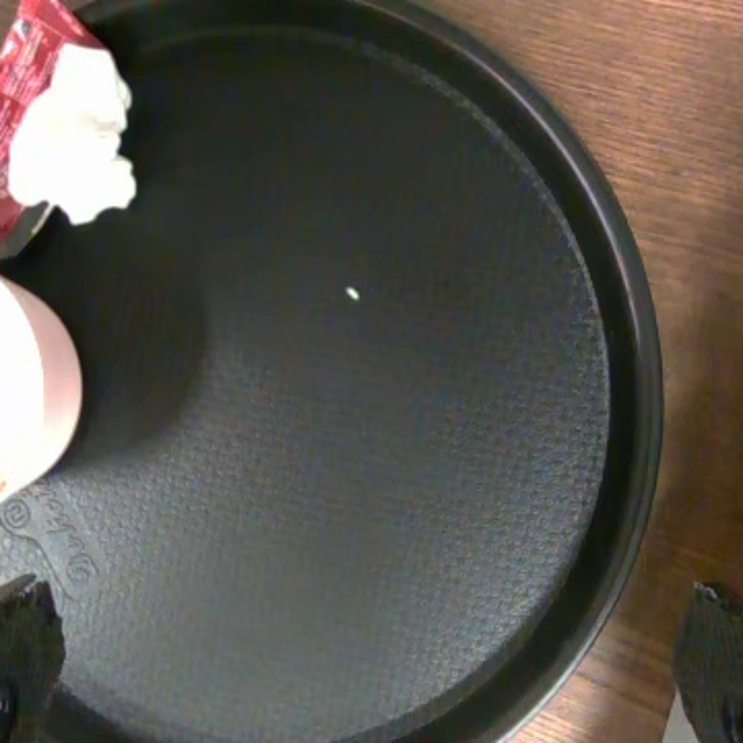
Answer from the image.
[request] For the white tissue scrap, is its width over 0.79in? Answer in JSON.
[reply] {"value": true}
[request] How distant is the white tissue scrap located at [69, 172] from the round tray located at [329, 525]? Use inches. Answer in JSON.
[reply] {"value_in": 7.4}
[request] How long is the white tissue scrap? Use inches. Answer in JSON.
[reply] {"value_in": 2.9}
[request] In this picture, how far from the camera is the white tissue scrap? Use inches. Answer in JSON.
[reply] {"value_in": 11.2}
